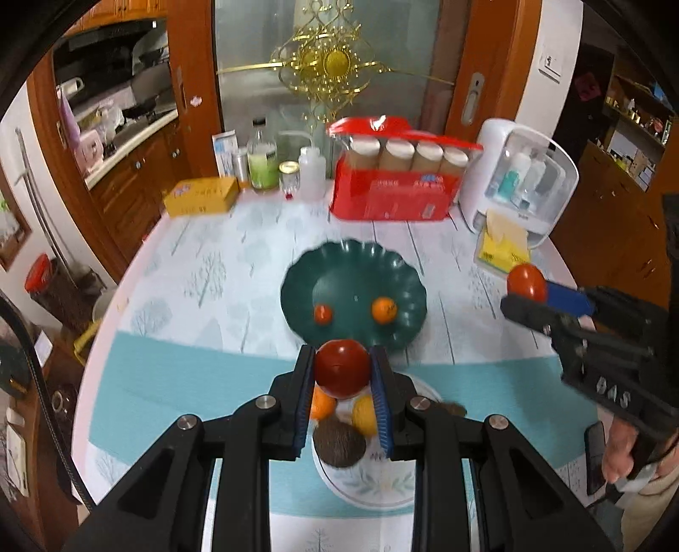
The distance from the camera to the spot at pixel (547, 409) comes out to 12.7 inches.
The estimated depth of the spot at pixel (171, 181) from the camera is 57.8 inches.
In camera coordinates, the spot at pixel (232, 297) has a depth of 16.9 inches.
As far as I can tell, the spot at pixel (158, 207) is 54.1 inches from the camera.
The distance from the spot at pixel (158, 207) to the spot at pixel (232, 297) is 58.5 inches.
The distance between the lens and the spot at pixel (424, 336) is 16.1 inches.
